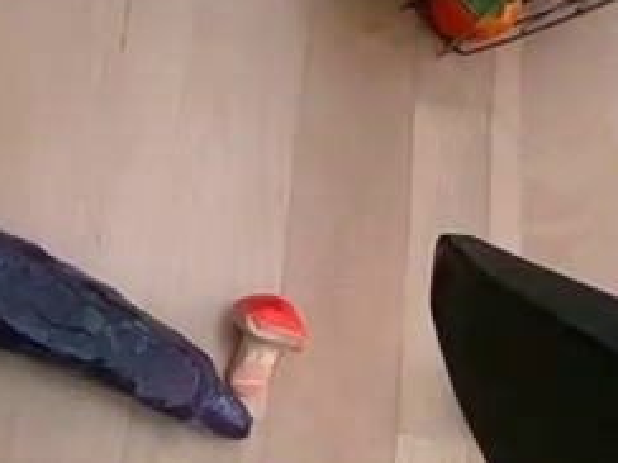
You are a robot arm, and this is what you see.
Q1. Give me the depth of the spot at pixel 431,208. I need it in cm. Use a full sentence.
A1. From the viewpoint of this photo, the spot at pixel 431,208 is 34.5 cm away.

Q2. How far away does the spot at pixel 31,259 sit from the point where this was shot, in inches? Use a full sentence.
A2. Along the camera's viewing axis, the spot at pixel 31,259 is 10.0 in out.

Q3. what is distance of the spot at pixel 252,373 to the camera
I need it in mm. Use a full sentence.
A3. Relative to the camera, the spot at pixel 252,373 sits at a depth of 300 mm.

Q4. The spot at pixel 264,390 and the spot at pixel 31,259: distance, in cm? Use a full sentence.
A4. The real-world distance between the spot at pixel 264,390 and the spot at pixel 31,259 is approximately 9.8 cm.

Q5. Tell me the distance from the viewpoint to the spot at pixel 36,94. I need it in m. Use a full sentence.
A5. The z-distance from the camera to the spot at pixel 36,94 is 0.303 m.

